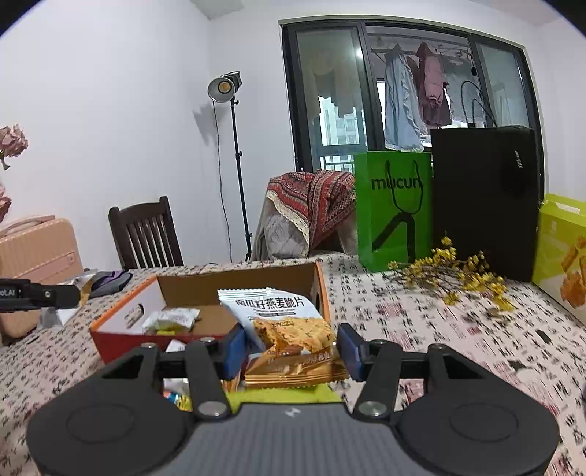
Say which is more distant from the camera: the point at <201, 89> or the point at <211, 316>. point at <201, 89>
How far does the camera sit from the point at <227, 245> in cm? 202.9
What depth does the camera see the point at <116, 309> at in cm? 36.2
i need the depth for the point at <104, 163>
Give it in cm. 83.3
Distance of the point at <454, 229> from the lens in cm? 52.1
